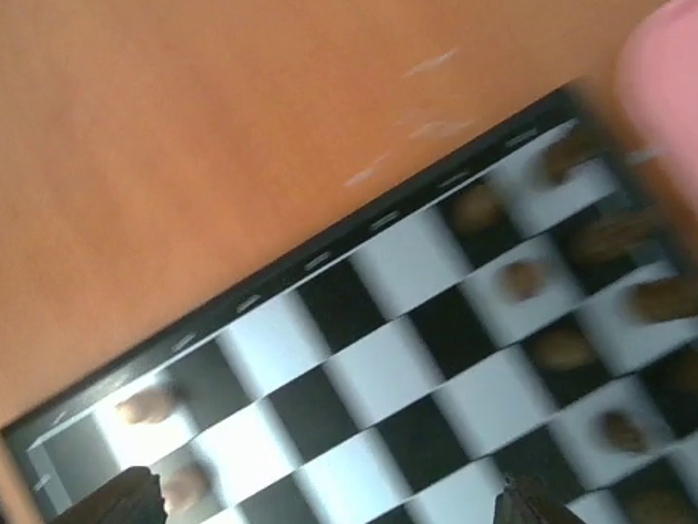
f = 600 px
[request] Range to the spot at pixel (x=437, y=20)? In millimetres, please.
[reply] 268 millimeters
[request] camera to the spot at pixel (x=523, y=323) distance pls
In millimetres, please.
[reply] 235 millimeters
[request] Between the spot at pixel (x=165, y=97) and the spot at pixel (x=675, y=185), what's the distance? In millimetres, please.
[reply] 223 millimeters
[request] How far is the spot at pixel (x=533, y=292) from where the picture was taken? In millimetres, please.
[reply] 236 millimeters
